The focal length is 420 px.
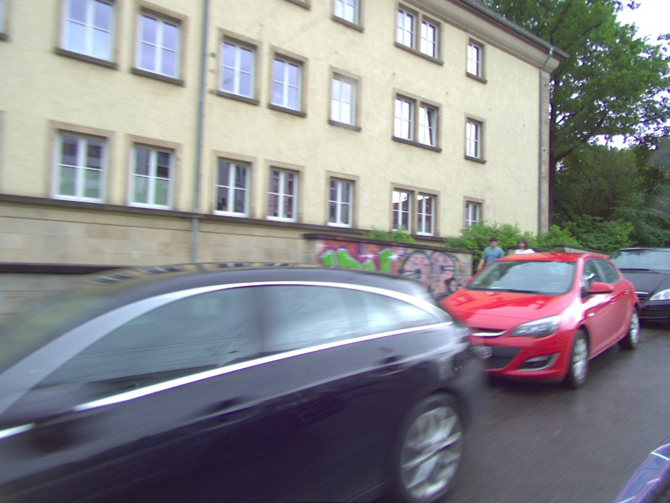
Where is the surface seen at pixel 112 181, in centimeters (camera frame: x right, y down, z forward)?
(-617, -186, 1146)

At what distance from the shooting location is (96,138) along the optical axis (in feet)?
37.7

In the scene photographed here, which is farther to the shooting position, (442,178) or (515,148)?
(515,148)

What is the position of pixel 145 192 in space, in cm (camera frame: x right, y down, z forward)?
(-557, -169, 1218)

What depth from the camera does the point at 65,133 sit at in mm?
11117

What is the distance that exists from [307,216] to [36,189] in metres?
7.93

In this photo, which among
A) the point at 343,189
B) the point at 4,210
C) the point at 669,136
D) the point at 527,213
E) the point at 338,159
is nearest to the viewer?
the point at 4,210

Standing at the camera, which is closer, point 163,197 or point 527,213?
point 163,197

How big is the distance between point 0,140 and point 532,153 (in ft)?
73.8

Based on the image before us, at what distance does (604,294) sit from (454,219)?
543 inches

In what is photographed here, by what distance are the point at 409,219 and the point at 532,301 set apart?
13.2m

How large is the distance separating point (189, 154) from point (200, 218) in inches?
75.2

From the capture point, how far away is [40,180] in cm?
1059

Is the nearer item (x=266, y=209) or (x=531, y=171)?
(x=266, y=209)

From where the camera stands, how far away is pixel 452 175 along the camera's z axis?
18897 millimetres

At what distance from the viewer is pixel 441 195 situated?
18475mm

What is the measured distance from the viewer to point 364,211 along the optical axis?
53.1 feet

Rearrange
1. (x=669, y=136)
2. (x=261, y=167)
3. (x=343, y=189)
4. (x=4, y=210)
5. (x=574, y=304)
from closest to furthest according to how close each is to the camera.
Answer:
(x=574, y=304), (x=4, y=210), (x=261, y=167), (x=343, y=189), (x=669, y=136)

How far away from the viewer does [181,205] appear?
12.5 metres

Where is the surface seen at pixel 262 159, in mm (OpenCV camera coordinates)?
(-2443, -2962, 13889)

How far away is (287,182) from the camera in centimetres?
1513

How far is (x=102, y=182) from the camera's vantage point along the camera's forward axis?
11561 millimetres

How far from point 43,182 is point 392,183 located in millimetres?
11812
